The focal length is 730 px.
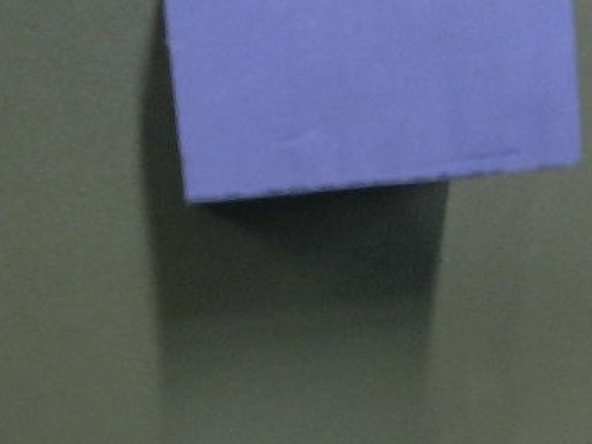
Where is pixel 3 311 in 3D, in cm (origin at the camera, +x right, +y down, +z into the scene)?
(-6.6, 2.0, 16.1)

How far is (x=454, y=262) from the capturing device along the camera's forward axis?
0.568 feet

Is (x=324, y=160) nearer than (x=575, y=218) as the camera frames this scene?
Yes

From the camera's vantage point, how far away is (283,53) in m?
0.108

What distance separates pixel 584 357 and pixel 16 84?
14.5 centimetres

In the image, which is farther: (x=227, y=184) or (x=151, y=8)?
(x=151, y=8)

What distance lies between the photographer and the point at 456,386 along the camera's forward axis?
0.570ft

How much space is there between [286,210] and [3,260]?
6.5cm

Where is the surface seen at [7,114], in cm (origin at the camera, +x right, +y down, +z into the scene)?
(-6.4, -2.4, 16.0)

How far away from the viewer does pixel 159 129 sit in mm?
164

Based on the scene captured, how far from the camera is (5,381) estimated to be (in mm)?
161

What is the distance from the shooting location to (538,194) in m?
0.175

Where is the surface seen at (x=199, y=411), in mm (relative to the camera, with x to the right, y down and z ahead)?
(-22, 44, 166)

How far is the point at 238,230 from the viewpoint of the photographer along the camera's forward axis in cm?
16.7

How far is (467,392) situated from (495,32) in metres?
0.093

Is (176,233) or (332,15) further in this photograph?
(176,233)

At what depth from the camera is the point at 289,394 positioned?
169mm

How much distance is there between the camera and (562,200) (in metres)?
0.176

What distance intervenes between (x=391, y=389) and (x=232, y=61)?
95 millimetres

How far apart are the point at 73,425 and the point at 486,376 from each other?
0.317 ft

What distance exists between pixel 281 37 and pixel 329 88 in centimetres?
1.0
